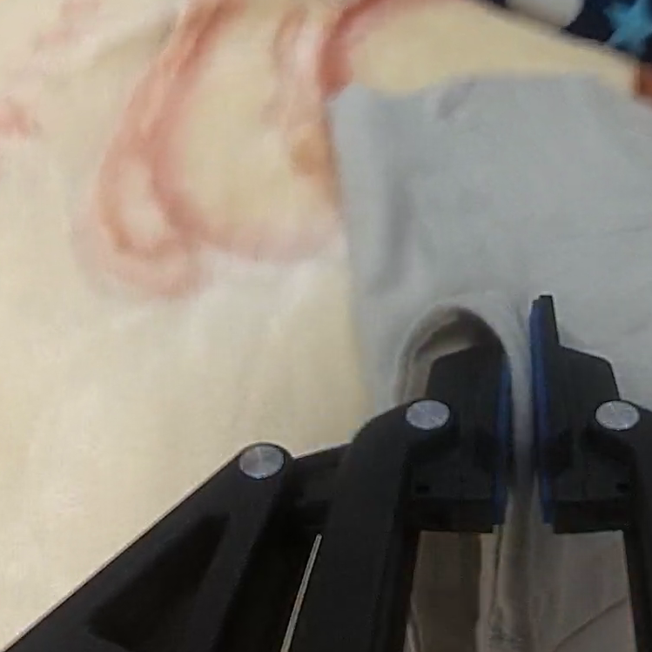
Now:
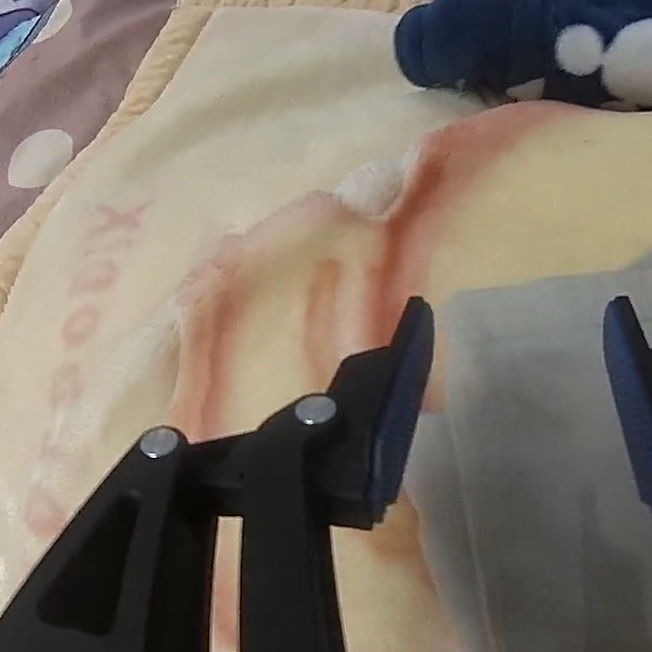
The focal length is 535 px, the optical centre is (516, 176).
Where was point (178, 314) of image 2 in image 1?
[179, 4]
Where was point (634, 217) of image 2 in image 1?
[506, 66]
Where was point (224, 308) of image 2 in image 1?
[219, 10]
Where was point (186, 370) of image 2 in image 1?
[177, 38]
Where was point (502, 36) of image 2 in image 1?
out of view
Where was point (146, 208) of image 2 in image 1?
out of view
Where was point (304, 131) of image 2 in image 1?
out of view
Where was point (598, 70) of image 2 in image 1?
out of view
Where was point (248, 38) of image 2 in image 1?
out of view
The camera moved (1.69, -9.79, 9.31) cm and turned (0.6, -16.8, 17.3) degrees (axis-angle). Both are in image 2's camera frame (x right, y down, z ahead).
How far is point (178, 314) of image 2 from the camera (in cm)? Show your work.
In image 1: (179, 4)
Lens distortion: too large to triangulate
Estimated depth ~ 17.9 cm
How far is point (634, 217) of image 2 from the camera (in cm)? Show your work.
In image 1: (506, 66)
Lens distortion: small
With the camera's turn undone = (506, 66) rotated by (-0.6, 16.8, -17.3) degrees = (631, 53)
Parallax in y = 53 - 217 = -164 px
Pixels from centre = 53 - 176 = -123 px
Depth = (focal length * move down - pixels from centre * move ahead) / parallax = (535 * (-9.79) - (-123) * 9.31) / (-164) = (-5237.65 - (-1145.13)) / (-164) = -4092.52 / (-164) = 25.0 cm
